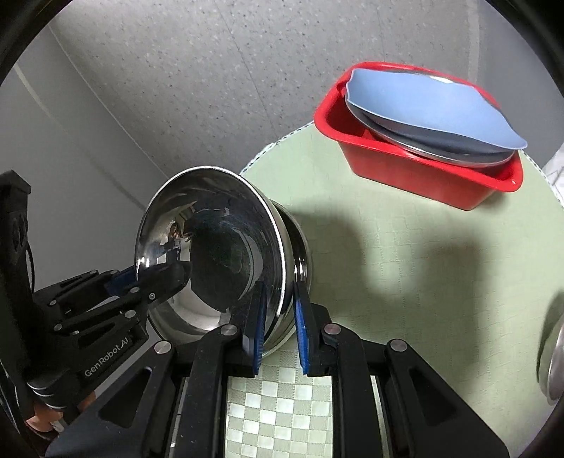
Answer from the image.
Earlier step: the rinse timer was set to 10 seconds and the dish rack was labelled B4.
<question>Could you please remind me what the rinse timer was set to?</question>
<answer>The rinse timer was set to 10 seconds.</answer>
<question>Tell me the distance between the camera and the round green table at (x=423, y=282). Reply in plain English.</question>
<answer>The camera depth at the round green table at (x=423, y=282) is 16 cm.</answer>
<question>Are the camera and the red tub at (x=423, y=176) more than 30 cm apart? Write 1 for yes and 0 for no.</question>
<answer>0</answer>
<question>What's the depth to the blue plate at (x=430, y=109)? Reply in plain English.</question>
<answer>The camera sees the blue plate at (x=430, y=109) at a depth of 18 cm.</answer>
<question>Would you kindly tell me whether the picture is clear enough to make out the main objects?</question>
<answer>Yes, the picture is reasonably sharp and well enough lit to make out the main objects.</answer>
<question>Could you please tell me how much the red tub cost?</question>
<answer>I'm sorry, but the photo can't show what the red tub cost.</answer>
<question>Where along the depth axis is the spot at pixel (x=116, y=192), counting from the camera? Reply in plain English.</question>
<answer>In camera coordinates, the spot at pixel (x=116, y=192) has a depth of 77 cm.</answer>
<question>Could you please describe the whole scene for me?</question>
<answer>A black gripper is at a shiny metal bowl near the edge of a pale green surface with a checkered border. Further back, a red tub holds a blue plate resting on other dishes. Part of another metallic object shows at the right edge, and there is a grey speckled surface behind the table.</answer>
